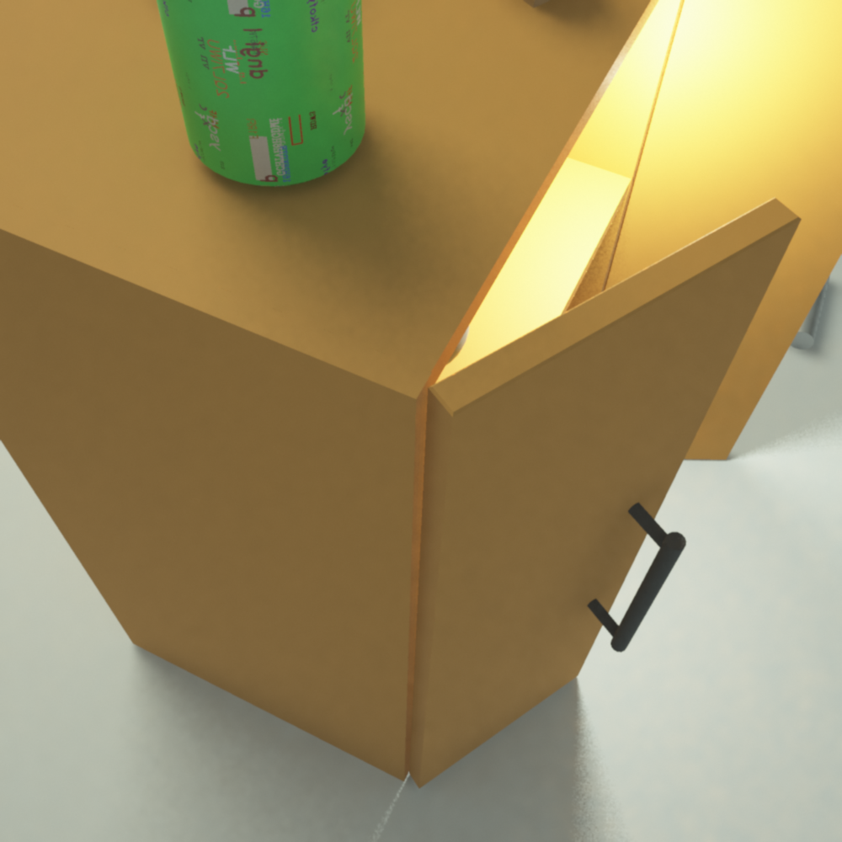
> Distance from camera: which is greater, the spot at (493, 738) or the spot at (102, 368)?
the spot at (493, 738)
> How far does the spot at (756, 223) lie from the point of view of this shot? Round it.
around 0.36 metres
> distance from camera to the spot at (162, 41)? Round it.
around 0.41 metres
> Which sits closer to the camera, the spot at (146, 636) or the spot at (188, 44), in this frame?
the spot at (188, 44)
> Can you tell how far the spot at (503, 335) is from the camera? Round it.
around 0.55 metres
